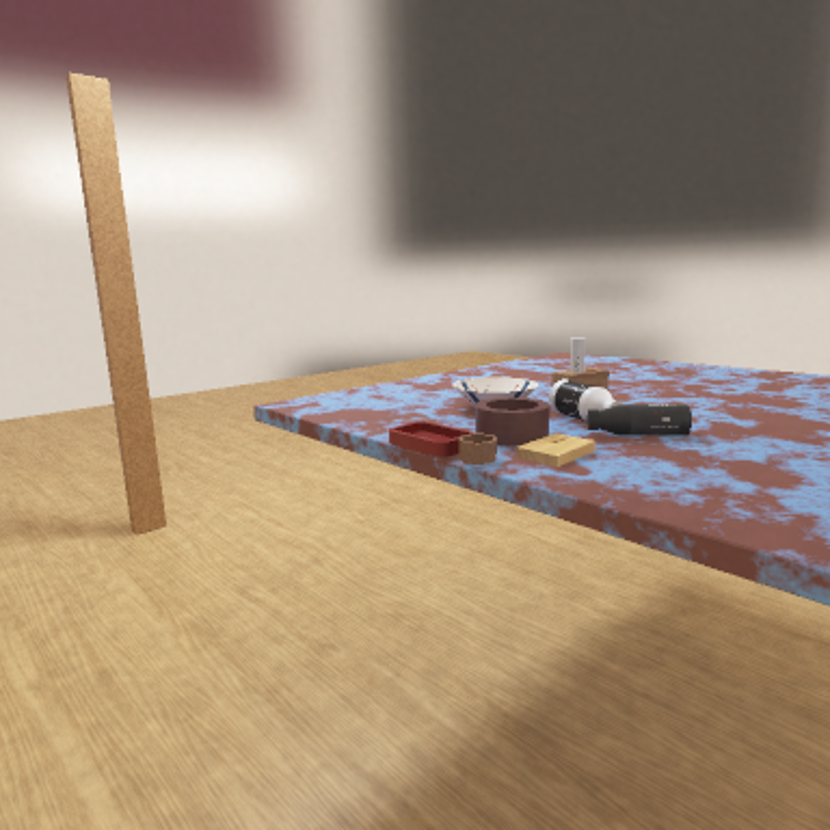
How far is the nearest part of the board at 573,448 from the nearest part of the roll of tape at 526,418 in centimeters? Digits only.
1.4
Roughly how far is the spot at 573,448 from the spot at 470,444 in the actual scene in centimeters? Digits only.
13.3
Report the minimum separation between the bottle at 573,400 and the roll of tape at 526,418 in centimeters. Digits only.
7.5
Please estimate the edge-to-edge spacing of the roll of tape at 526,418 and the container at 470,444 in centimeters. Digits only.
4.3
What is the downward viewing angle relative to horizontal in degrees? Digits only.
13
